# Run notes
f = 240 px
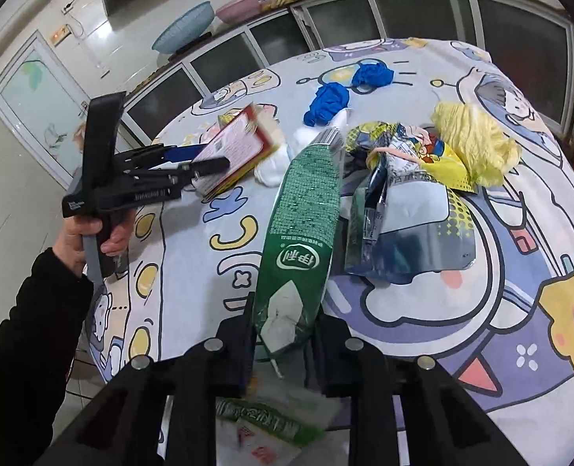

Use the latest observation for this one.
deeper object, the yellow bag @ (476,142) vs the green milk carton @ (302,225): The yellow bag.
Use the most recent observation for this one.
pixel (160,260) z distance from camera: 10.2 in.
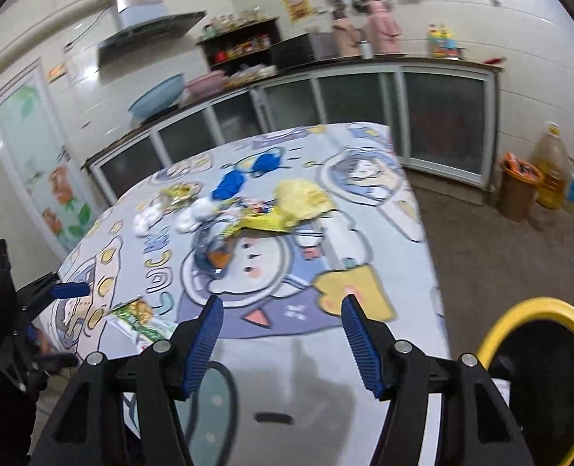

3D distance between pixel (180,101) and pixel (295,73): 41.0 in.
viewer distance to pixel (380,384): 2.4 in.
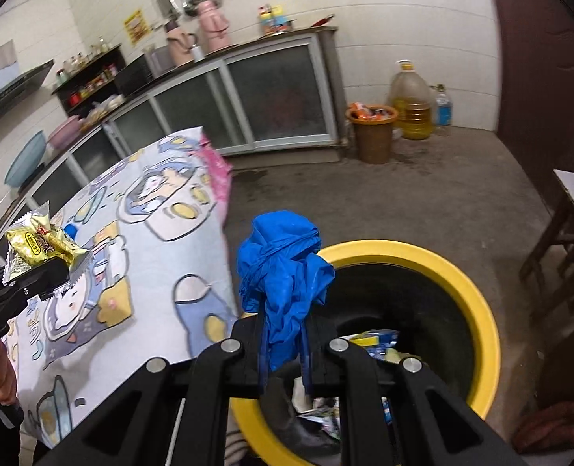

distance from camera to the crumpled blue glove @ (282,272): 4.1 in.
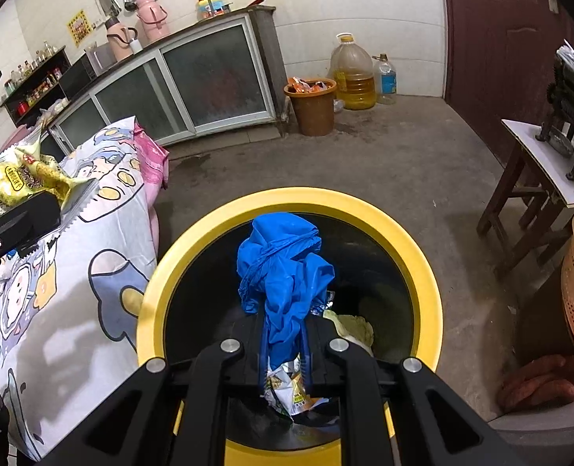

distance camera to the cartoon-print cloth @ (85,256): 8.6 in.
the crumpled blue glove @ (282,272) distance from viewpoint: 4.1 in.
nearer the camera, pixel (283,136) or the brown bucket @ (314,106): The brown bucket @ (314,106).
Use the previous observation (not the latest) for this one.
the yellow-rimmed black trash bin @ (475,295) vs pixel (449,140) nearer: The yellow-rimmed black trash bin @ (475,295).
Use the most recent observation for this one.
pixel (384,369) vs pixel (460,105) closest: Pixel (384,369).
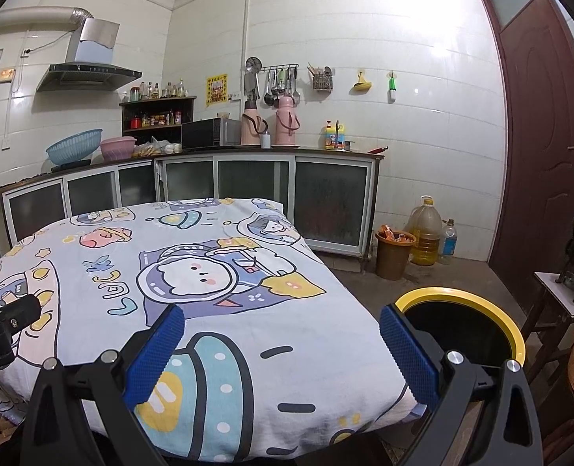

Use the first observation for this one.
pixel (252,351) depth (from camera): 3.3 in.
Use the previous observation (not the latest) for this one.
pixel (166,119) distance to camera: 45.9 in.
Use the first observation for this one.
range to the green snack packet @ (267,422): 4.2 in.
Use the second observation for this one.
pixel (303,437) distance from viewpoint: 5.1 in.
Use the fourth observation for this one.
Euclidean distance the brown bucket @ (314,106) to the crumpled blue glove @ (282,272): 46.3 in.
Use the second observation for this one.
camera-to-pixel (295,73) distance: 53.4 in.
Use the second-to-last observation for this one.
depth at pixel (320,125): 46.1 in.
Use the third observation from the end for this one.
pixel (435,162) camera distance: 43.7 in.
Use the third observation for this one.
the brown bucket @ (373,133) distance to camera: 42.5 in.
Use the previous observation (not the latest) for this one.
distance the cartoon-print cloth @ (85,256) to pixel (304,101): 44.2 in.
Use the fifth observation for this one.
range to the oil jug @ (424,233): 62.3 in.
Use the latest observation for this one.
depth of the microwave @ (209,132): 71.3 in.
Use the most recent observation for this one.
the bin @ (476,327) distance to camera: 14.1 in.
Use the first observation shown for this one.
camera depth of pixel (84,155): 5.6 in.
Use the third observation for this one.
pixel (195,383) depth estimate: 2.3 in.
